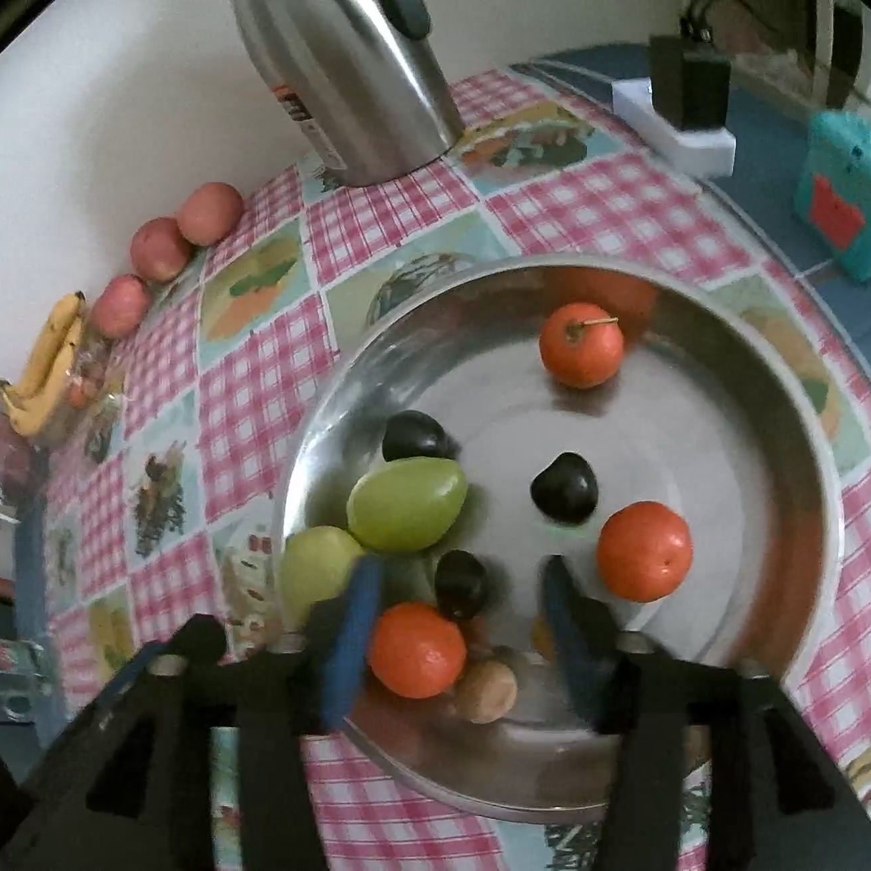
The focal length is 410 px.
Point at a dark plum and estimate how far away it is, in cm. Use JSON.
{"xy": [460, 581], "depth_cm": 14.6}
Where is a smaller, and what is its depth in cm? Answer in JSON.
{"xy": [318, 570], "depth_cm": 14.1}
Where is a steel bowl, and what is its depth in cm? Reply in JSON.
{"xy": [794, 429], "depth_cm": 11.6}
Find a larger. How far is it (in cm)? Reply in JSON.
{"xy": [409, 504], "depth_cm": 15.0}
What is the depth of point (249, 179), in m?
0.335
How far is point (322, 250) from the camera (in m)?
0.259
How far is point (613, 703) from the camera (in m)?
0.068
